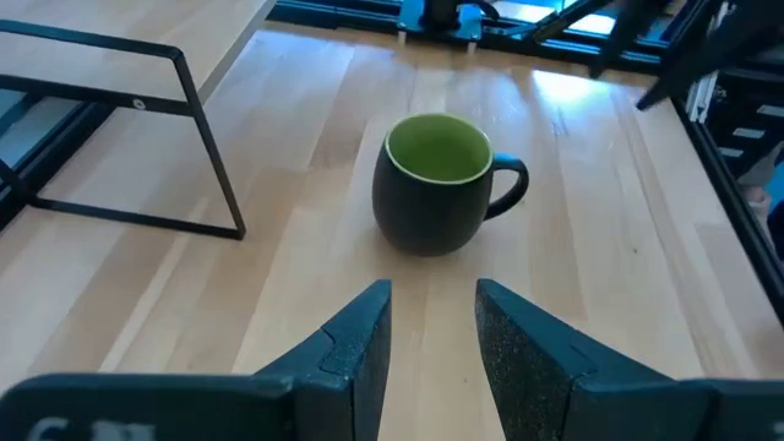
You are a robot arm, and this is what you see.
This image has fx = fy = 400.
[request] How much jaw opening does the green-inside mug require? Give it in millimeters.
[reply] 113 mm.
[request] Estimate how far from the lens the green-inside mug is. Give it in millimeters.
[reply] 354 mm.
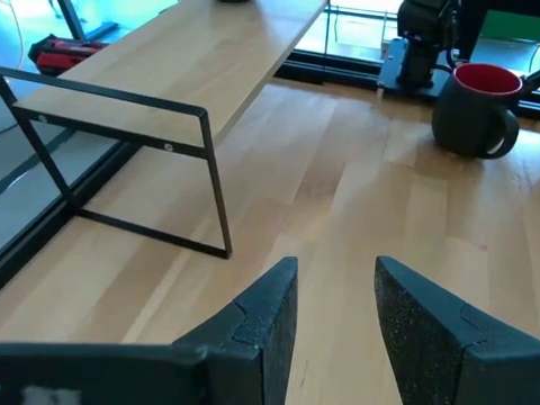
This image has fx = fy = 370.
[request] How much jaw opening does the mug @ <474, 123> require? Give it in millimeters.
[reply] 101 mm.
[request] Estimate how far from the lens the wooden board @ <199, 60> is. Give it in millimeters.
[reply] 399 mm.
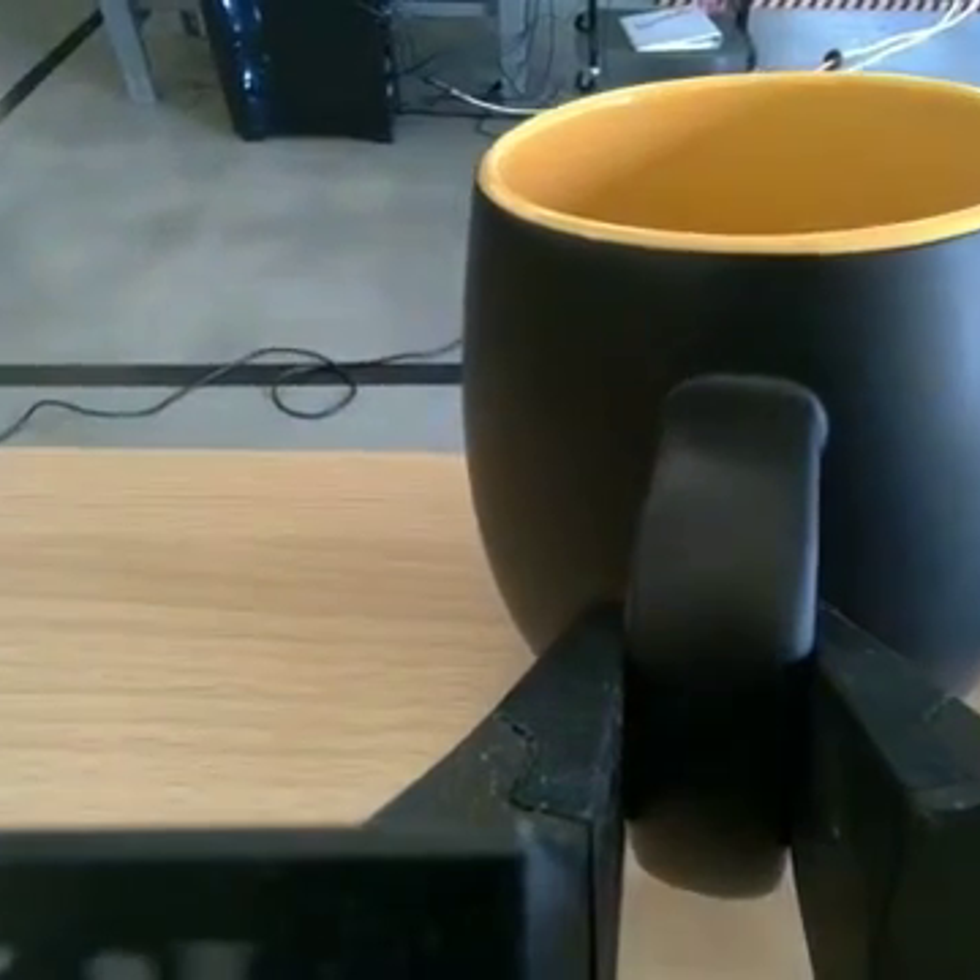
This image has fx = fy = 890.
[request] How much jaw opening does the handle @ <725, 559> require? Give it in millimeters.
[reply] 18 mm.
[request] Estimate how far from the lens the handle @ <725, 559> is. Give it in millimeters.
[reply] 89 mm.
